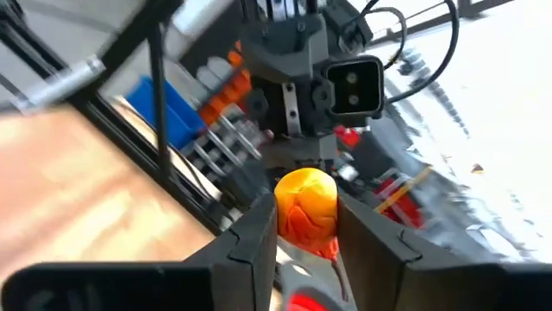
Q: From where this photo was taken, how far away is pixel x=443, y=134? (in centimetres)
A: 443.0 cm.
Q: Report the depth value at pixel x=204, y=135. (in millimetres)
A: Pixel x=204, y=135 sits about 2441 mm away.
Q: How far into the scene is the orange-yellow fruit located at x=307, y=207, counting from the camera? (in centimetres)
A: Estimated at 9.8 cm.
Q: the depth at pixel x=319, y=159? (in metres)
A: 0.193 m.
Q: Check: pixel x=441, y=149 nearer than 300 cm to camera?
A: No.
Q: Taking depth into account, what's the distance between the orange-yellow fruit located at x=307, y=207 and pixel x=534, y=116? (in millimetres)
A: Around 4598 mm.
